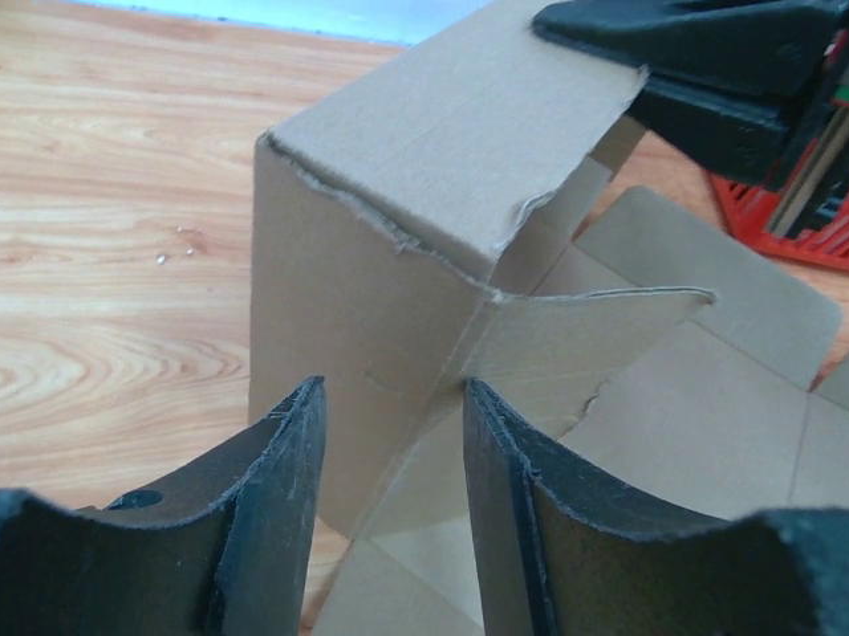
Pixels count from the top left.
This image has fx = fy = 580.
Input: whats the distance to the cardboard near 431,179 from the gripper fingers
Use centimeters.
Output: ~5.5 cm.
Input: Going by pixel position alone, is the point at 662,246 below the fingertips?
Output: No.
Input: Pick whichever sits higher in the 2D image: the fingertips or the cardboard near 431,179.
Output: The cardboard near 431,179.
